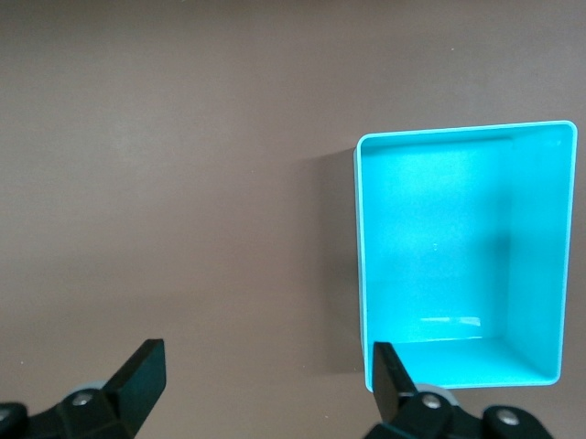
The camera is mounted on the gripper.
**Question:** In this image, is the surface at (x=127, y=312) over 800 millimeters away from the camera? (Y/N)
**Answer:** N

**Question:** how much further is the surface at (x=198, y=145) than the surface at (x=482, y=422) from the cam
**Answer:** 399 millimeters

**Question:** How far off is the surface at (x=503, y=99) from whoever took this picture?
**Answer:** 476 millimeters

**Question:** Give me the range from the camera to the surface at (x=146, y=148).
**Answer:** 500 millimeters

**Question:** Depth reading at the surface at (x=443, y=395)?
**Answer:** 104 millimeters

